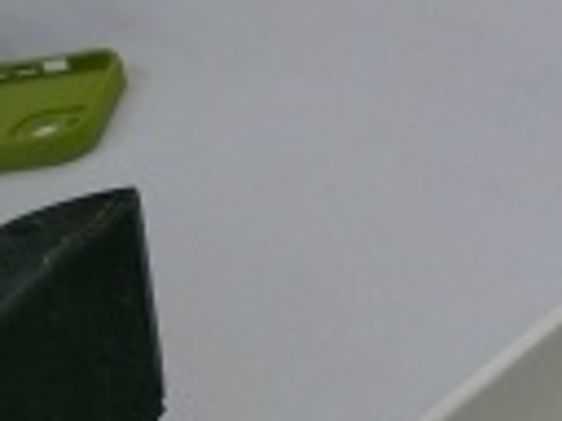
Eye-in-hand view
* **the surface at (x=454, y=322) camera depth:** 28.2 cm
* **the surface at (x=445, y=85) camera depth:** 39.3 cm
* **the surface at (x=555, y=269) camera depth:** 28.8 cm
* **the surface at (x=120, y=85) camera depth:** 44.8 cm
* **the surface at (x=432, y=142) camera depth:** 36.2 cm
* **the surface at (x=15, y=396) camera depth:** 7.8 cm
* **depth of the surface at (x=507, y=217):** 31.5 cm
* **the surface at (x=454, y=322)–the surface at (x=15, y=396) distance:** 21.7 cm
